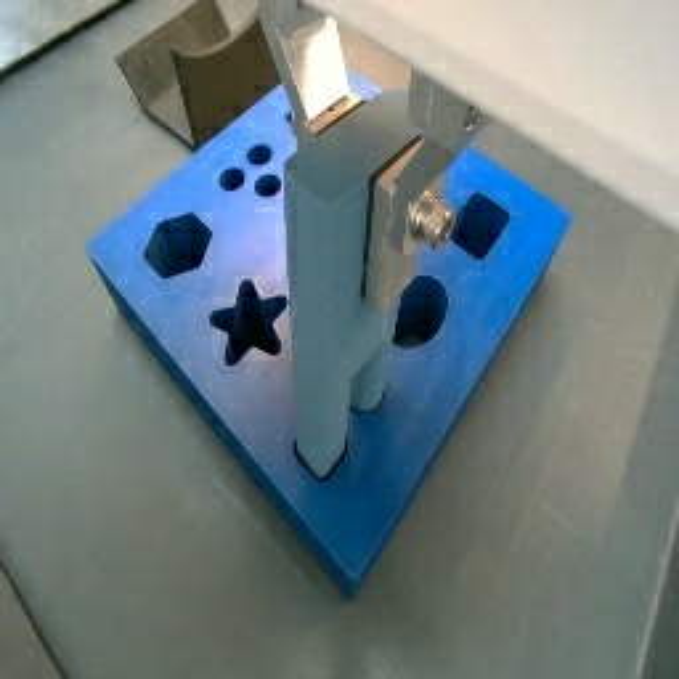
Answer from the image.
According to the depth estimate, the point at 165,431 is 266 mm from the camera.
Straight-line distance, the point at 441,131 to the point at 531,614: 211 mm.
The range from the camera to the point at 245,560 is 234 mm.
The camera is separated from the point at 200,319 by 242 mm.
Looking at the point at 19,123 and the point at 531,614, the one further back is the point at 19,123.
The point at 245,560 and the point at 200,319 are 107 mm apart.
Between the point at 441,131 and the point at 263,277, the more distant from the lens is the point at 263,277.
